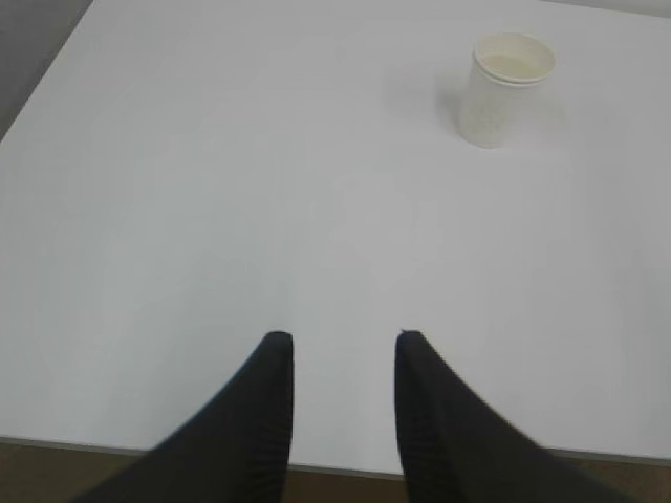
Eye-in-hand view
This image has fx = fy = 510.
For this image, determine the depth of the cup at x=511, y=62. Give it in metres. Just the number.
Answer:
0.473
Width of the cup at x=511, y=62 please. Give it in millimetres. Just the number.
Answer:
58
